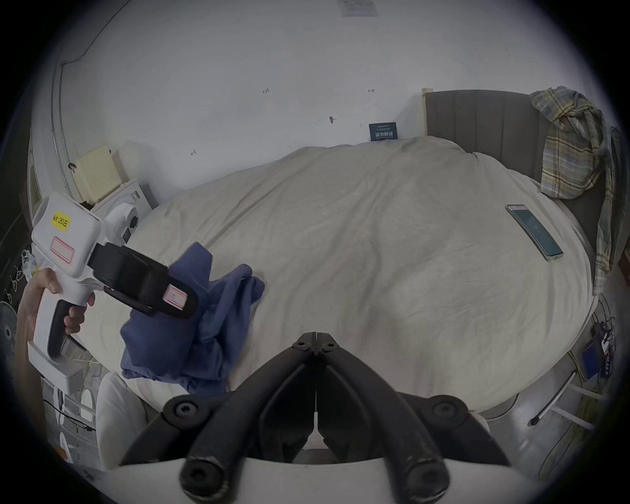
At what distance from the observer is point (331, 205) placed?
0.400 m

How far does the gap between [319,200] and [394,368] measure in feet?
1.231

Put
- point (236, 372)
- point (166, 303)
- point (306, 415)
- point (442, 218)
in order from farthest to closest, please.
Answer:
point (442, 218) → point (236, 372) → point (166, 303) → point (306, 415)

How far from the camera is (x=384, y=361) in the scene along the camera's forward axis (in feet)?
0.516

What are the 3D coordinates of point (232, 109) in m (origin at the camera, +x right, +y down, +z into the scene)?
(-0.518, -0.899, 0.870)

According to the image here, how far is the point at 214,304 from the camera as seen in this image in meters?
0.195

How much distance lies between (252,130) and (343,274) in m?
1.158

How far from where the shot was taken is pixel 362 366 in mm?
69

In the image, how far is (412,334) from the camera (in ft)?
0.551

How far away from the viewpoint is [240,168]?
1133 mm

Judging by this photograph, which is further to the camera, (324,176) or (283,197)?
(324,176)

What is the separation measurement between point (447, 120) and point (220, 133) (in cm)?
131.8

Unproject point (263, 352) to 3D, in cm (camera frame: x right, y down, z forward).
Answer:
(-6.0, 11.7, 19.3)

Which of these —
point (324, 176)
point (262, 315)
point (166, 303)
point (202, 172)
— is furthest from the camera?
point (202, 172)

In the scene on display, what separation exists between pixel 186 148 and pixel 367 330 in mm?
1542

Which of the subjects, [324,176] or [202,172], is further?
[202,172]

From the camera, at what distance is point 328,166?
63.7cm

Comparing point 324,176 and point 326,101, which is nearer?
point 324,176

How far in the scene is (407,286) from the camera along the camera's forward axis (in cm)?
21.1

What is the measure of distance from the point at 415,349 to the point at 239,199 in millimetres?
617

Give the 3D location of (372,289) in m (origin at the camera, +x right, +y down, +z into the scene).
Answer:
(0.071, 0.047, 0.221)

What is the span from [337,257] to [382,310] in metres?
0.111

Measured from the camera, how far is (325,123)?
949 mm
